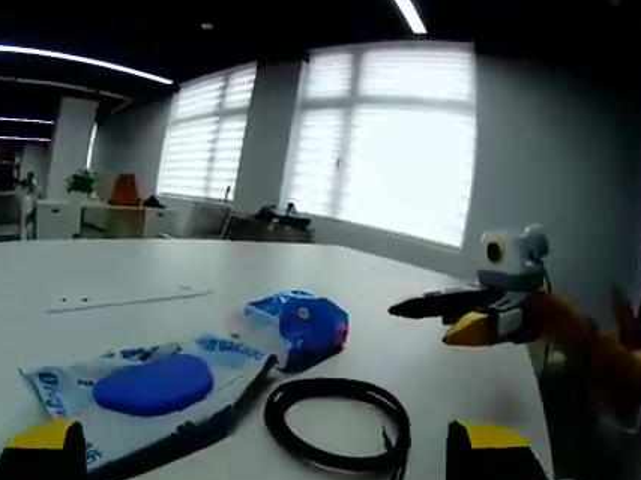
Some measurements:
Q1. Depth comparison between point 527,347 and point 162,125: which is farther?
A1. Point 162,125

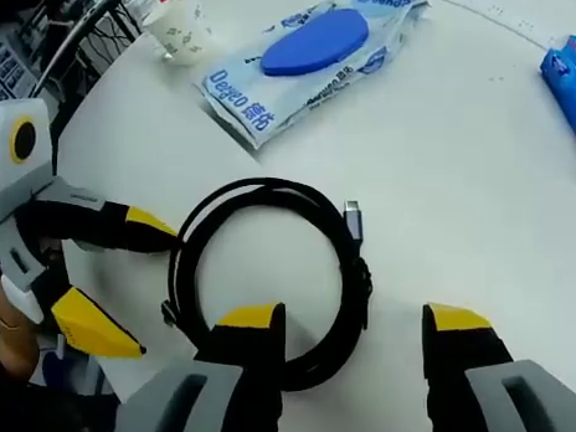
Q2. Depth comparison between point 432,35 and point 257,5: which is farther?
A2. Point 257,5

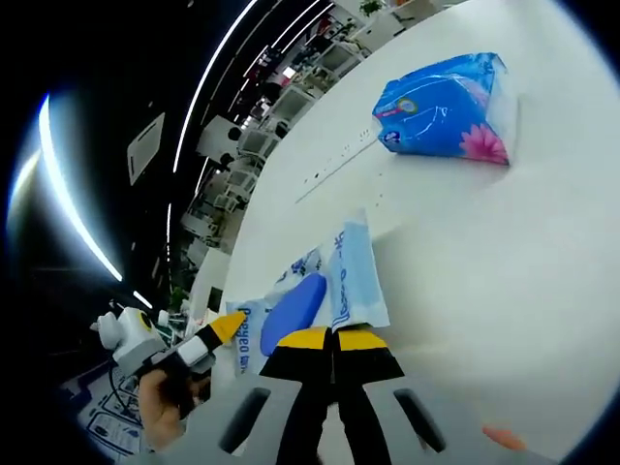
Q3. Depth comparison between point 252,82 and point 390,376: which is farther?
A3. Point 252,82

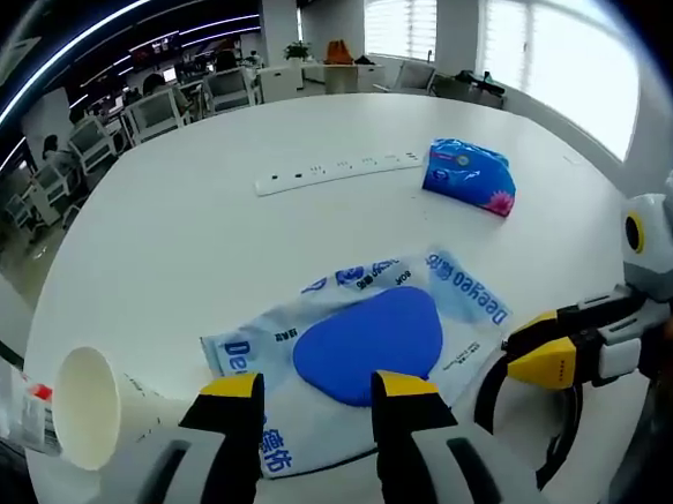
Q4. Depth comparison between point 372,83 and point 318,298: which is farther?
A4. Point 372,83

